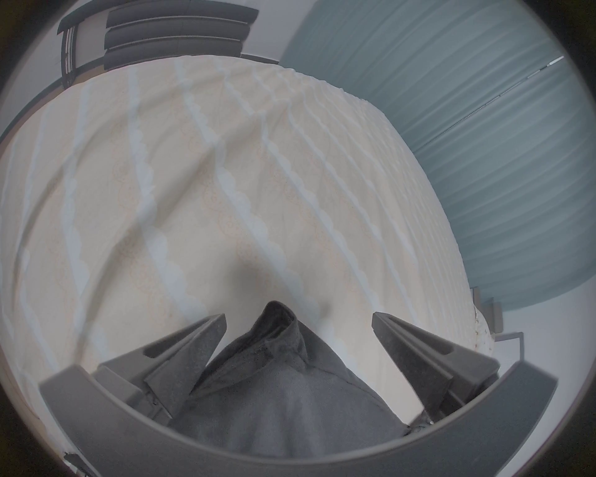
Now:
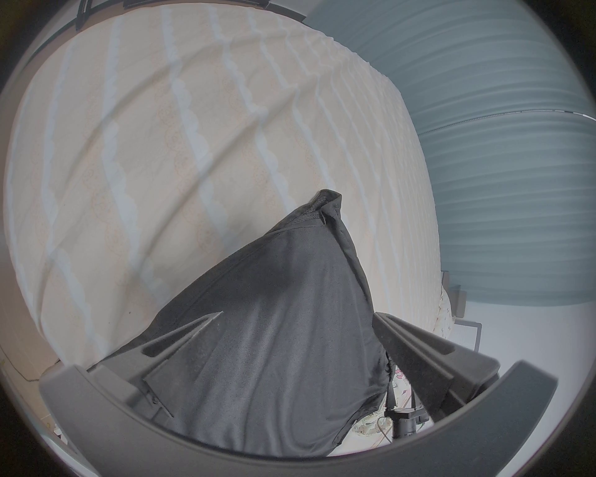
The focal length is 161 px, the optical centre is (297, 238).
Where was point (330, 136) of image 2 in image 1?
[287, 197]
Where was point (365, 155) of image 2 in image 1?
[353, 205]
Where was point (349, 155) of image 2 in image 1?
[324, 216]
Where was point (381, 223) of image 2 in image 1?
[392, 294]
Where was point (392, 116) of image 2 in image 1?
[381, 140]
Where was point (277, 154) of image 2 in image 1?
[186, 263]
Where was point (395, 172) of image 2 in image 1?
[398, 210]
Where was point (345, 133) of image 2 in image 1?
[315, 182]
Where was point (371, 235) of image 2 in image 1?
hidden
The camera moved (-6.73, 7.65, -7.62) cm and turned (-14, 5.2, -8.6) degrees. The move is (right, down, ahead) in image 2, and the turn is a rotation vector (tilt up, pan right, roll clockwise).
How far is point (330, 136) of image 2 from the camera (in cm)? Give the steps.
Same point in image 1: (287, 197)
Lens distortion: too large to triangulate
Depth ≈ 22.5 cm
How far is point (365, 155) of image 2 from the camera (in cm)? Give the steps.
Same point in image 1: (353, 205)
Lens distortion: too large to triangulate
Depth ≈ 28.5 cm
